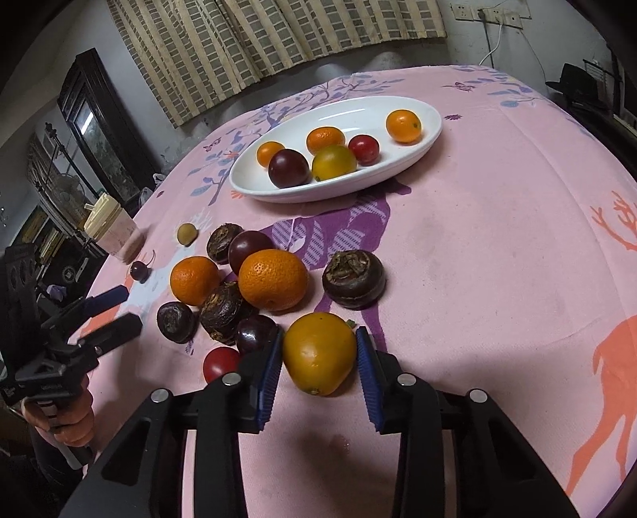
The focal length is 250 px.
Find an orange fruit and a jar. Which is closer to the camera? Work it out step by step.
Orange fruit: pixel (273, 277), depth ≈ 13.8 cm
Jar: pixel (111, 225), depth ≈ 29.0 cm
Comparison: 13.8 < 29.0
Answer: orange fruit
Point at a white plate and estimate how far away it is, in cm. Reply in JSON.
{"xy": [354, 117], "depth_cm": 30.5}
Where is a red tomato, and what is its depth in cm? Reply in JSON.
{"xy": [222, 360], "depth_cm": 12.4}
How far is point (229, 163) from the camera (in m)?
0.399
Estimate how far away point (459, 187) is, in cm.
16.6
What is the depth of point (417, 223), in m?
0.162
